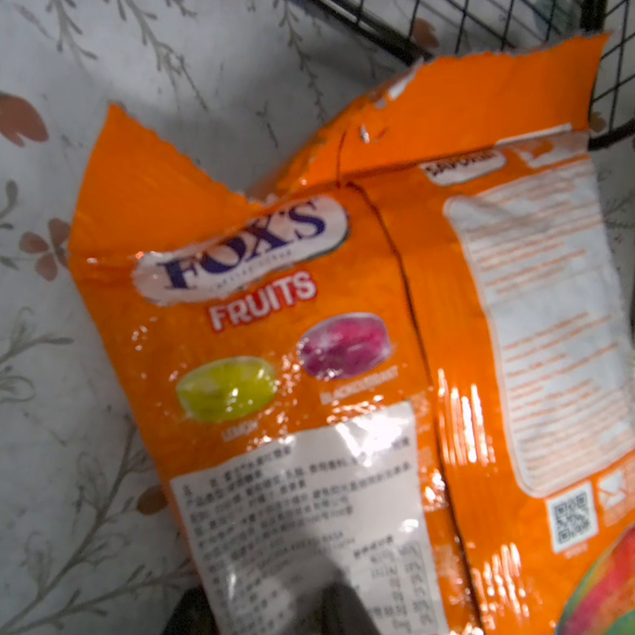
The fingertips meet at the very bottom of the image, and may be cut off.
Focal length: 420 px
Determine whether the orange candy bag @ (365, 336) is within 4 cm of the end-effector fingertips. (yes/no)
no
